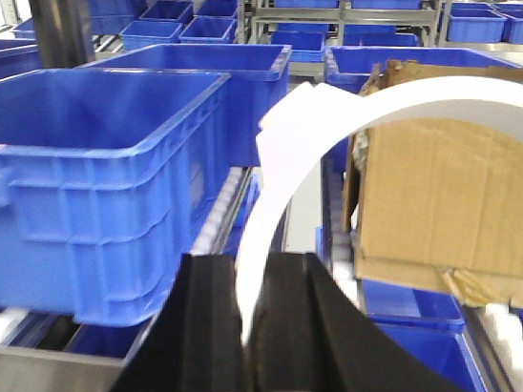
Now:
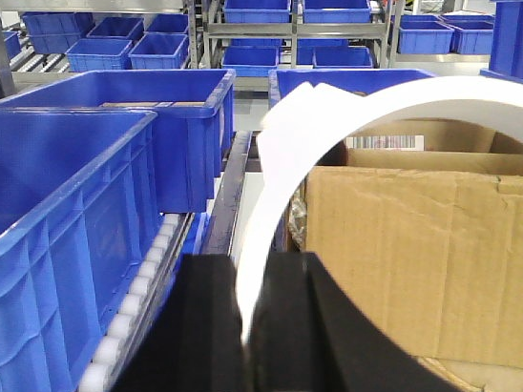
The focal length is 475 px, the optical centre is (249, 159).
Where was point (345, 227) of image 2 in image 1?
[400, 156]
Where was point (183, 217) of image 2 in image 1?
[245, 171]
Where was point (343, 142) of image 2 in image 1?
hidden
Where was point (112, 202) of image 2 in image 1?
[199, 141]
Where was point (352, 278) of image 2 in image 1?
[403, 200]
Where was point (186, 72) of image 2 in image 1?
[245, 47]
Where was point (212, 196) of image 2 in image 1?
hidden
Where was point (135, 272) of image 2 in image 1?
[211, 206]
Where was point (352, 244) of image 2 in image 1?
[405, 171]
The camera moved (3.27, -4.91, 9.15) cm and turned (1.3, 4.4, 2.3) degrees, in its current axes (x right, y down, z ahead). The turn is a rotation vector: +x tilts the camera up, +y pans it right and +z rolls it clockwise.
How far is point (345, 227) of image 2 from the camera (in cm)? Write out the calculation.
In image 1: (400, 156)
Lens distortion: small
Without the rotation = (400, 156) rotated by (-1.3, -4.4, -2.3) degrees = (361, 162)
Disparity in y = 162 - 227 = -65 px
Pixels from centre = 162 - 159 = 3 px
Depth = (focal length · move down - pixels from centre · move ahead) / disparity = (475 · (-4.91) - 3 · 9.15) / (-65) = (-2332.25 - 27.45) / (-65) = -2359.7 / (-65) = 36.3 cm
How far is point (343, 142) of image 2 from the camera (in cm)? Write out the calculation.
In image 1: hidden, so can't triangulate
Depth by eye ≈ 44.4 cm
